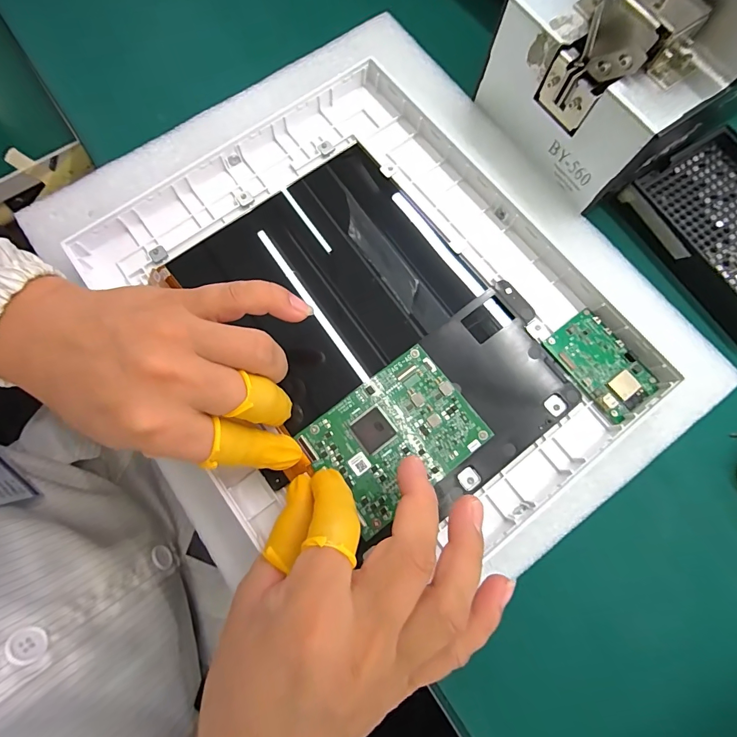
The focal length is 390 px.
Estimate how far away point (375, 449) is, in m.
0.224
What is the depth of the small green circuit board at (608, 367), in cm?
24.0
